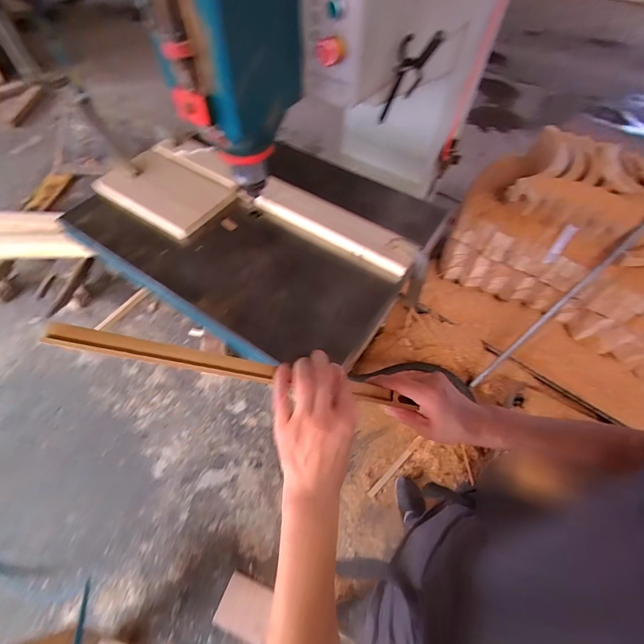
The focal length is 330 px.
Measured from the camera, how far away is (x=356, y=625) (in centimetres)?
109.0

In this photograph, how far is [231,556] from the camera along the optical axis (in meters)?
1.223

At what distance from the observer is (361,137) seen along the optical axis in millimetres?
1295

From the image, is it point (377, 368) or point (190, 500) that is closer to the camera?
point (190, 500)

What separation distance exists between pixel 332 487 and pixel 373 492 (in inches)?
44.75

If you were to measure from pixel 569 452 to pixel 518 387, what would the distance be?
4.179ft

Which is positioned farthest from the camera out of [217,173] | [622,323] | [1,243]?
[1,243]

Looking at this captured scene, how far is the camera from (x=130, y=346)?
13.70 inches

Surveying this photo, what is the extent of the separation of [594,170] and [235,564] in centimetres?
185.7

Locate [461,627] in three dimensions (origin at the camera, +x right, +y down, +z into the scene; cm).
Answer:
(12.6, 27.5, 30.1)

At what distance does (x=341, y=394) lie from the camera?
371 millimetres

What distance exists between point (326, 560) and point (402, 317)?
56.52 inches

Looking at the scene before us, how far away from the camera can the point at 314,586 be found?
31.0 centimetres

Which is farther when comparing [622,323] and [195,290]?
[622,323]

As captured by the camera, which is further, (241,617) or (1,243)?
(1,243)

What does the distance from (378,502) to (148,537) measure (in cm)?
85.6

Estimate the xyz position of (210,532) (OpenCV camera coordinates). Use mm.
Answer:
(-423, 797, 1264)

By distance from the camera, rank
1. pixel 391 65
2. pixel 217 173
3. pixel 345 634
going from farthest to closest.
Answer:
pixel 345 634
pixel 217 173
pixel 391 65

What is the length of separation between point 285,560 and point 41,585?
4.848 ft

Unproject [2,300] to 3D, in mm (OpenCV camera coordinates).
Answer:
(-1754, -118, 1835)

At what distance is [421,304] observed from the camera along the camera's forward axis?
164.9cm

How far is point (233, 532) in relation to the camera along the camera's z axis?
127.4 centimetres

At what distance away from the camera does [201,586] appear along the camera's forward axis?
1173 mm
